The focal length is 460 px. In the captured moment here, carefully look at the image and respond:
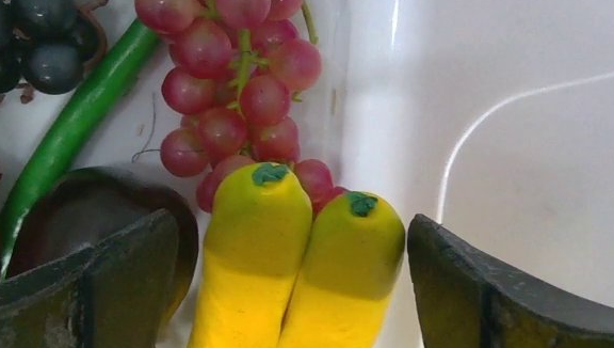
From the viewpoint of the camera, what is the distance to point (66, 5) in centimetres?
14.5

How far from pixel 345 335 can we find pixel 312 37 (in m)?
0.123

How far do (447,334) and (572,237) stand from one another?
2.35 inches

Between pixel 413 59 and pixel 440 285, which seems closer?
pixel 440 285

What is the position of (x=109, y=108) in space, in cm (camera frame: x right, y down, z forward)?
(-7.4, -2.5, 17.3)

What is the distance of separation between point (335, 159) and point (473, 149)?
0.063 metres

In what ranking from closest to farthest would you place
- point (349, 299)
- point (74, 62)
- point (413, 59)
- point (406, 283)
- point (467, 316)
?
point (467, 316), point (349, 299), point (74, 62), point (413, 59), point (406, 283)

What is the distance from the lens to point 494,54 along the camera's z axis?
0.164m

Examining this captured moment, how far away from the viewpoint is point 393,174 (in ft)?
0.709

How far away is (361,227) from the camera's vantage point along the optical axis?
0.121 meters

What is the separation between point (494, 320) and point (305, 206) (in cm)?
5.6

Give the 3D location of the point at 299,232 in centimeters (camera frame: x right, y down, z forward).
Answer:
(-0.2, 1.5, 12.0)

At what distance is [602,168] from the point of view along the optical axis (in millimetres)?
127

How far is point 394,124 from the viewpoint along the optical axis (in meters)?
0.211

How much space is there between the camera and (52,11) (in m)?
0.142

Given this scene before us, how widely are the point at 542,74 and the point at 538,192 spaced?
3.8 cm

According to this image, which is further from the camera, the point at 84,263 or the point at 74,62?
the point at 74,62

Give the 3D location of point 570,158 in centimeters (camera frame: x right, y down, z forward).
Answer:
(7.9, -0.5, 13.7)

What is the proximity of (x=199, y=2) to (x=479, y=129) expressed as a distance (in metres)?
0.111

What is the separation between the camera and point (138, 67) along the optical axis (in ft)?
0.554

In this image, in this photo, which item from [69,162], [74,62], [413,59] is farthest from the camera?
[413,59]

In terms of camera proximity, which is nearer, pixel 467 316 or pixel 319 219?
pixel 467 316

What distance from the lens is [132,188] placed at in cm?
15.8
